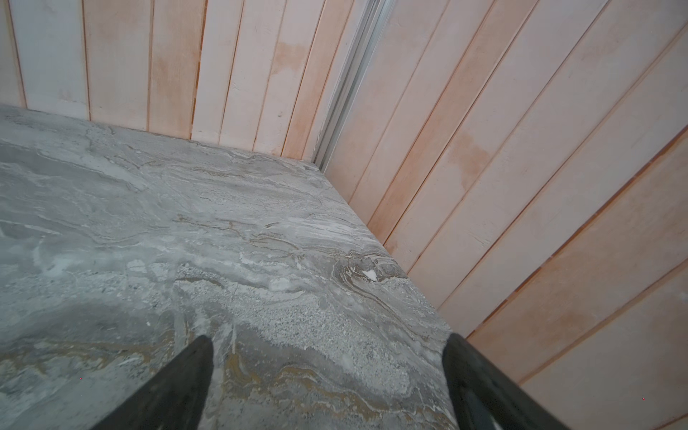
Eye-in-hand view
Is it the case that point x=333, y=54 is closer to the camera than point x=339, y=152?
Options: Yes | No
Yes

What's the distance from my viewpoint to point x=439, y=258?
Options: 0.21 m | 0.12 m | 0.38 m | 0.07 m
0.38 m

Distance of point x=549, y=32 from camera < 0.5 m?
Options: No | Yes
Yes

What's the z-distance of point x=55, y=55 from the camera?
Options: 0.32 m | 0.16 m | 0.62 m | 0.08 m
0.32 m

Point x=384, y=382 is how far from the camera?
Options: 0.21 m | 0.12 m
0.21 m

